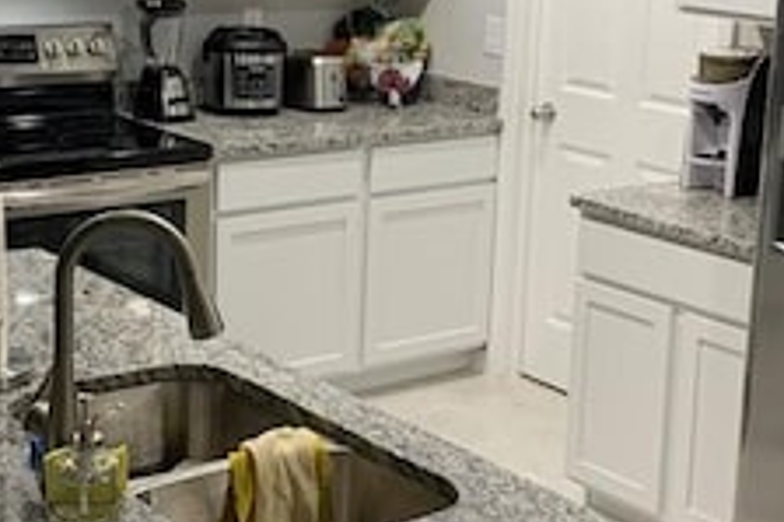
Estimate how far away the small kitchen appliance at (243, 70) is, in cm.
537.5
